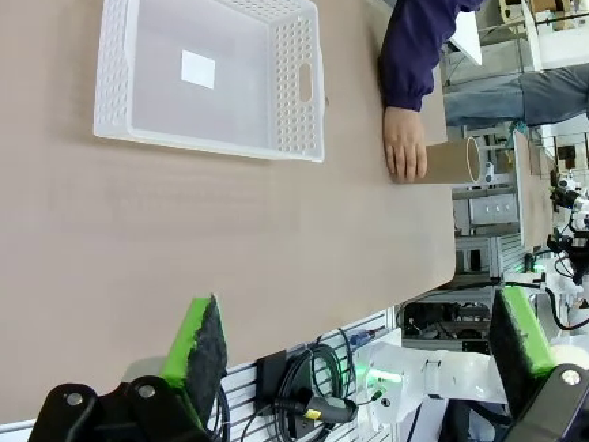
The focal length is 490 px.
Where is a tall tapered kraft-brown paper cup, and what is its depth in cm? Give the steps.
Position in the image: (455, 159)
Edge pixels: (427, 161), (479, 161)
Size in the image = 479 − 427 = 52 px
Actual size ≈ 9.9 cm
Depth = focal length × actual size ÷ size in the image = 490 × 9.9 ÷ 52 = 93.3 cm
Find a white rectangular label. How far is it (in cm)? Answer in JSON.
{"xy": [197, 70], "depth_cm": 53.6}
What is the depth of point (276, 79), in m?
0.647
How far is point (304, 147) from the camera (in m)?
0.619
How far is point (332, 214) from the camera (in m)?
0.736
